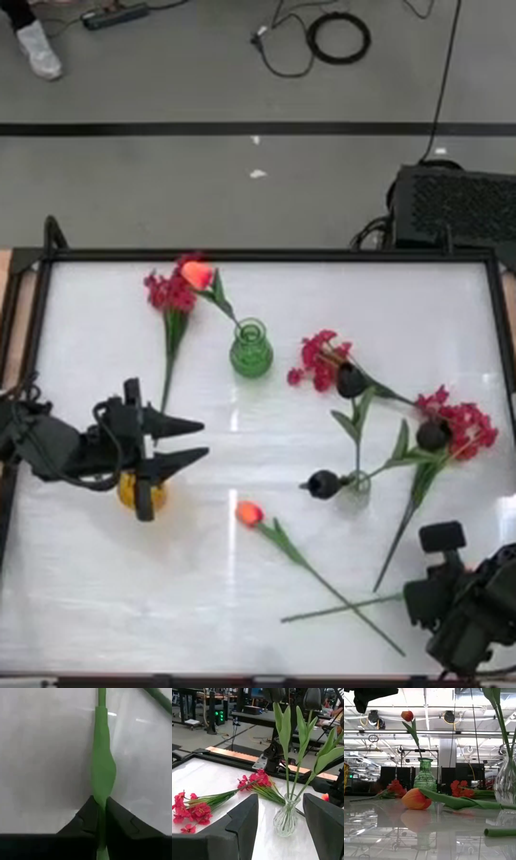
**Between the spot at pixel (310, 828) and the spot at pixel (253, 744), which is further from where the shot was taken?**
The spot at pixel (253, 744)

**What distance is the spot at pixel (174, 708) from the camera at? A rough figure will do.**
5.7 m

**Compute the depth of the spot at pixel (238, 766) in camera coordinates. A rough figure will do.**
0.7 m

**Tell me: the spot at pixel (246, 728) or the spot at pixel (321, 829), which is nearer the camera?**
The spot at pixel (321, 829)

